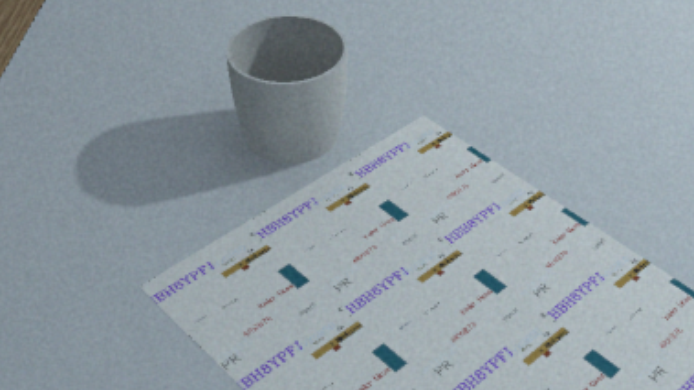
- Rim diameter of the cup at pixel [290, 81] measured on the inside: 65 millimeters
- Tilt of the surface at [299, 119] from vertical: 4 deg
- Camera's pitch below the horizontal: 43 deg
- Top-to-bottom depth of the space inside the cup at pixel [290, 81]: 55 millimeters
